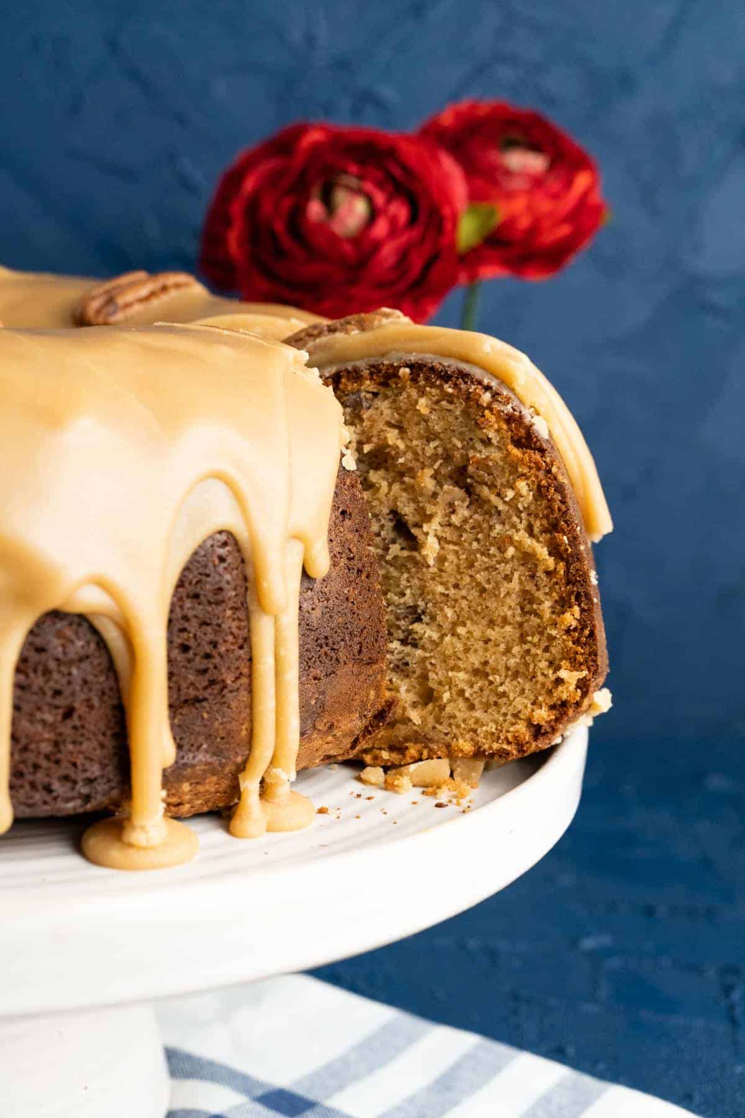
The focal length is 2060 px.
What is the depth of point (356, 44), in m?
0.753
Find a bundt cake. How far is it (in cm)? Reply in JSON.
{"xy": [472, 536], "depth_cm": 44.4}
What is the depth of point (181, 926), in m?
0.362
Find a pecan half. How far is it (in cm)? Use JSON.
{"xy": [128, 295], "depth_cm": 49.9}
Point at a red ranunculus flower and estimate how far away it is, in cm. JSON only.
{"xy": [338, 223], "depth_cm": 59.7}
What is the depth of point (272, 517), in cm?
38.6
